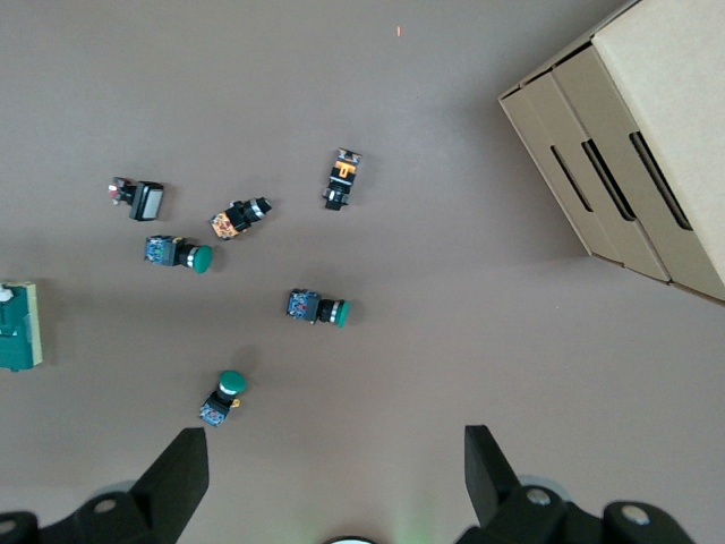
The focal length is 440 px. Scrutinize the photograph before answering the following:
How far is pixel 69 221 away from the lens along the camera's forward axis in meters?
0.59

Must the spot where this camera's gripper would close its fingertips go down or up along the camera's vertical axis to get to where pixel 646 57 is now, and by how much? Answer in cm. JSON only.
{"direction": "up", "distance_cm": 21.0}

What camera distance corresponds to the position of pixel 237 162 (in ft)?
1.87

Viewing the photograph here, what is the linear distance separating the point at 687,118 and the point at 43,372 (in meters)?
0.82

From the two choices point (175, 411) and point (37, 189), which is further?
point (175, 411)

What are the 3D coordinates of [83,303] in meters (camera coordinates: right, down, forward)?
(-0.401, 0.042, 0.619)

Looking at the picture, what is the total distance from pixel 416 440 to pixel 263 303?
30.4cm

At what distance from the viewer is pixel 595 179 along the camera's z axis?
0.43 meters

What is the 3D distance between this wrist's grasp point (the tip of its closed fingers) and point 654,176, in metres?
0.32

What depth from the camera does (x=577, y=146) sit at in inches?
16.63

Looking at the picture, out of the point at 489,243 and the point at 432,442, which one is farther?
the point at 432,442

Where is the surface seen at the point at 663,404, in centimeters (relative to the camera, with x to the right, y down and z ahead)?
(43.1, 18.8, 62.8)

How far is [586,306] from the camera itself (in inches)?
23.63

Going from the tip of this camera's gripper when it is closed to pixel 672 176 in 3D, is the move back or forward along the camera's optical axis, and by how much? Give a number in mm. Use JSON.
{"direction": "forward", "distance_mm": 156}

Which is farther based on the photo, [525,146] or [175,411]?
[175,411]

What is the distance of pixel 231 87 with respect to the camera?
550mm

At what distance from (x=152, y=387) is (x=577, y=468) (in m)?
0.65

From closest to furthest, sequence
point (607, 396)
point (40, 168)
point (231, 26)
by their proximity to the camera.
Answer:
point (231, 26) → point (40, 168) → point (607, 396)

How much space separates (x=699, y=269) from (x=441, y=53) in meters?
0.37

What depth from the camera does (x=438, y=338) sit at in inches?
24.25

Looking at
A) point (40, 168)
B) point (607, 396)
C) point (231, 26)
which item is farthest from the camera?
point (607, 396)

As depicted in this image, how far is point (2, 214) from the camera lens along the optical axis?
59.4 centimetres

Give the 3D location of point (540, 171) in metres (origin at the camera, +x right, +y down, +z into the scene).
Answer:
(0.226, -0.132, 0.563)

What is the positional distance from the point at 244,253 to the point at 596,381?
0.53 m

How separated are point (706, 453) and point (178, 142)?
2.852 feet

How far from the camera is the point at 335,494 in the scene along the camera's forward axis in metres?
0.68

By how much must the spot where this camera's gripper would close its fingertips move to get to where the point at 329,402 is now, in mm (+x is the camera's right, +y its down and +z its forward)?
(-42, 130, 479)
